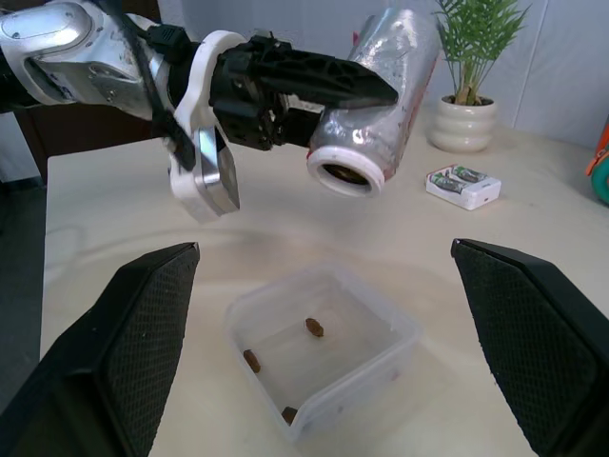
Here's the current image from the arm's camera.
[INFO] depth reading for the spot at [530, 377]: 7.0 centimetres
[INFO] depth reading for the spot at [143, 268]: 7.7 centimetres
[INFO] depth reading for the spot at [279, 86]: 22.0 centimetres
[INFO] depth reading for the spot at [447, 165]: 59.5 centimetres
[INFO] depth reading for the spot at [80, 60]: 23.7 centimetres
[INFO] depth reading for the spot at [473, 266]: 9.4 centimetres
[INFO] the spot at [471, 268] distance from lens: 9.5 centimetres
